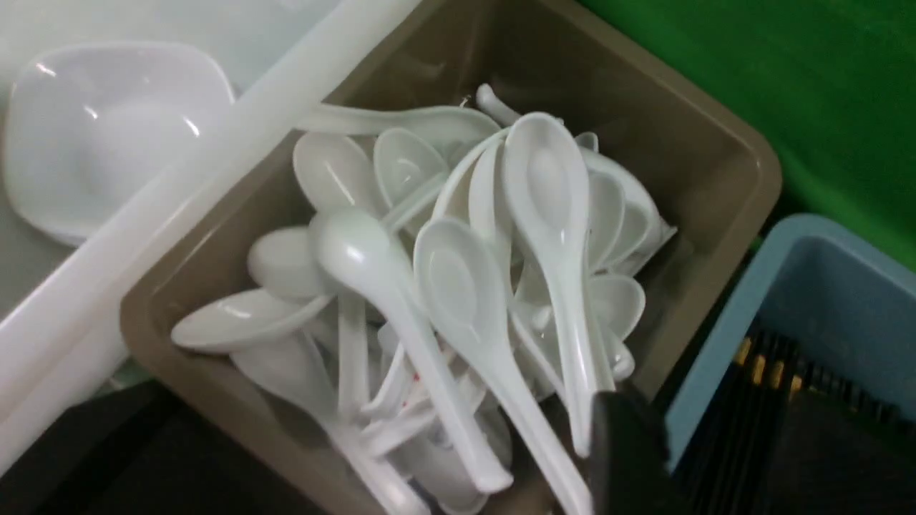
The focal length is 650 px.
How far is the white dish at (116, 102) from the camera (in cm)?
35.5
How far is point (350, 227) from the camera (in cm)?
29.9
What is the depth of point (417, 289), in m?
0.288
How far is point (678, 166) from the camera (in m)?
0.410
